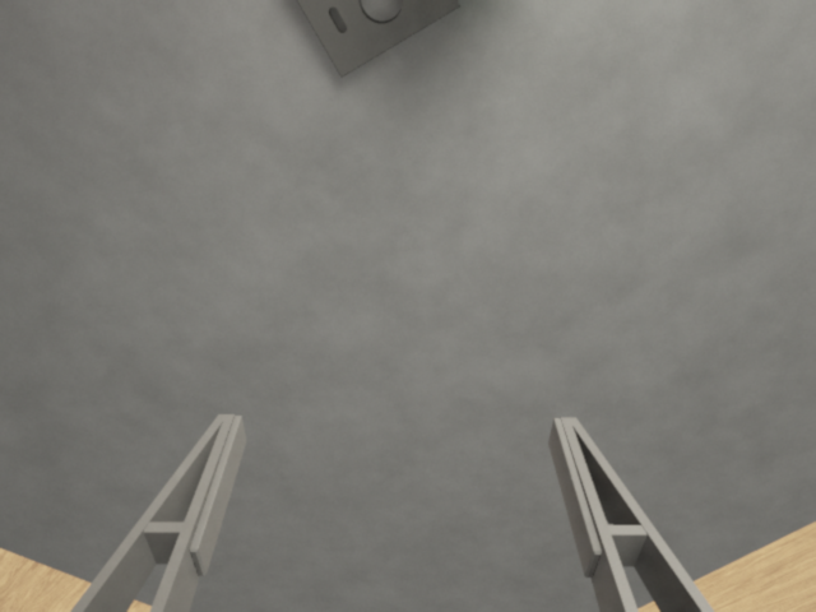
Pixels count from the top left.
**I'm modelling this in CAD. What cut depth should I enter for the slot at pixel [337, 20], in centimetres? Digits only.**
0.6

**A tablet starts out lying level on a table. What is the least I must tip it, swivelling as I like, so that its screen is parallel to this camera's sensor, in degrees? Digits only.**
34

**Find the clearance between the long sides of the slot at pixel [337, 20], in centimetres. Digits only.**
0.6

